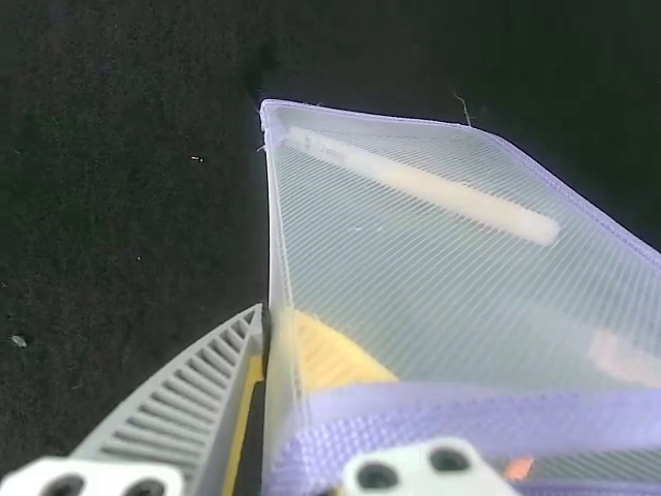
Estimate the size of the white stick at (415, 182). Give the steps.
Actual size ≈ 14.3 cm
Edges: (288, 135), (556, 235)
Size in pixels = sqrt((556 - 288)^2 + (235 - 135)^2) = 286 px
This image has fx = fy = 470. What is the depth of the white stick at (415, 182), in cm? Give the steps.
Depth = focal length * actual size / size in pixels = 470 * 14.3 / 286 = 23.5 cm
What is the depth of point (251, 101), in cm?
24.4
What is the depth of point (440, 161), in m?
0.240
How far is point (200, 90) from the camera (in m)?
0.241
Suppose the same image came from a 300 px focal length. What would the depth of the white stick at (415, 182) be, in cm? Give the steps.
Depth = focal length * actual size / size in pixels = 300 * 14.3 / 286 = 15.0 cm
